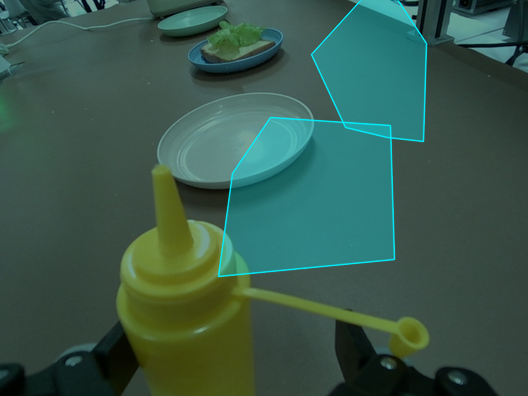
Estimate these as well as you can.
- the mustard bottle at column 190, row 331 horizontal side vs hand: Left.
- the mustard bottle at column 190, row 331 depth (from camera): 114 mm.
